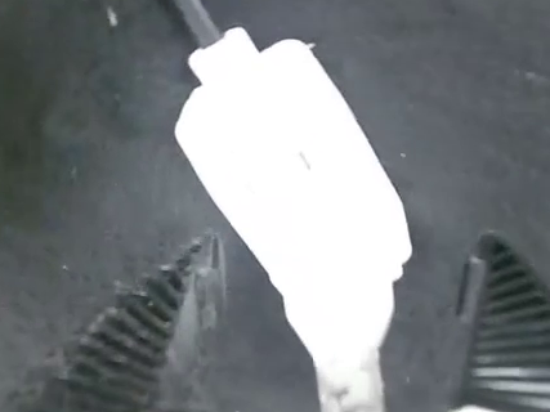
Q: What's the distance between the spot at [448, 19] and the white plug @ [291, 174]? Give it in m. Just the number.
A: 0.043
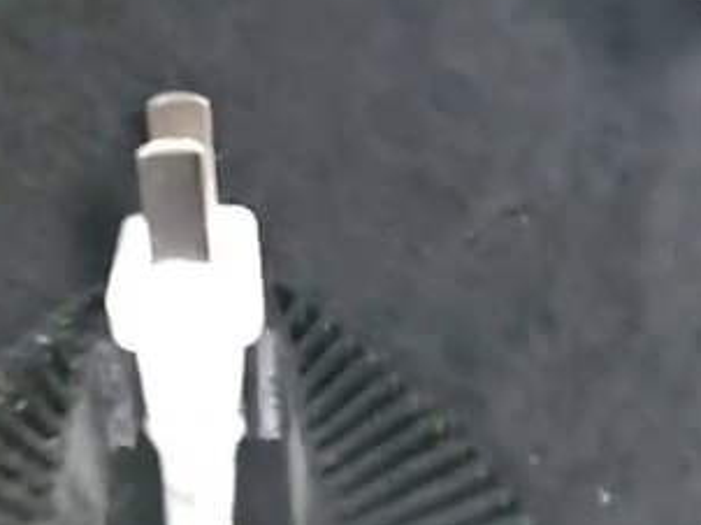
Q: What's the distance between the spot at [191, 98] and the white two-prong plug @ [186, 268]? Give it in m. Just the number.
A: 0.017
